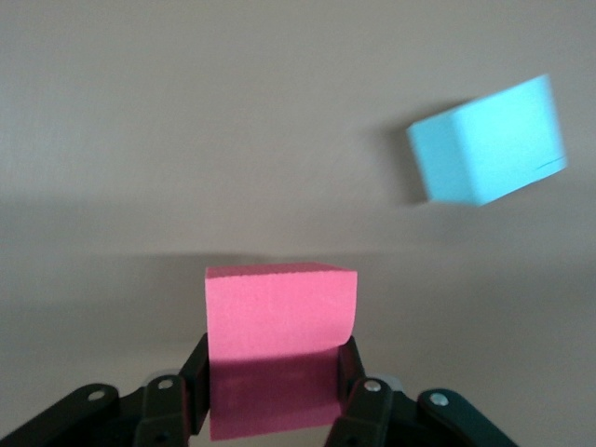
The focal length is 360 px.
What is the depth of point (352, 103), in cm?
24.8
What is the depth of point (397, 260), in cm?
26.9
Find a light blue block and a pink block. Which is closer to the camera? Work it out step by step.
Light blue block: at (494, 144), depth ≈ 20.8 cm
Pink block: at (280, 318), depth ≈ 13.7 cm
Compare the depths: 13.7 < 20.8
Closer to the camera: pink block
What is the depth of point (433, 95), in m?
0.258
